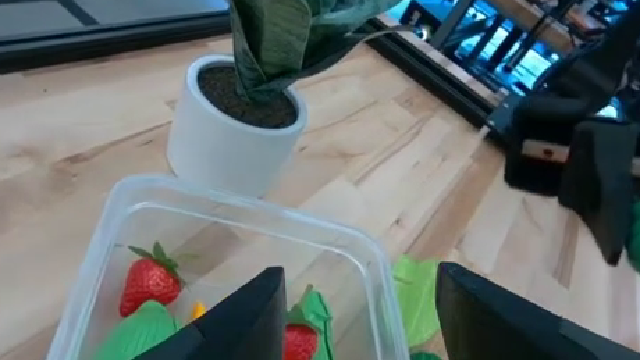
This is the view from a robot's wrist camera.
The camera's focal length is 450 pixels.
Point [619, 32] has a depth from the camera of 0.545 m.
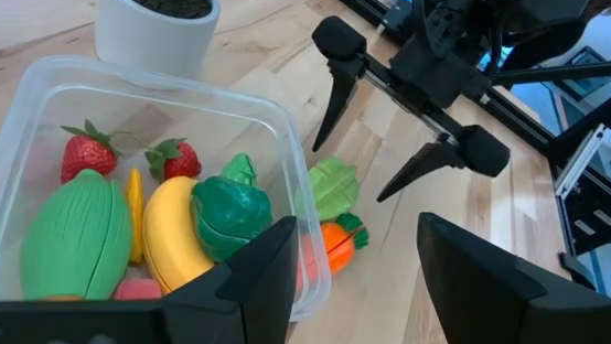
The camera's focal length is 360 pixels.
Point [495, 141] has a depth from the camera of 0.272 m.
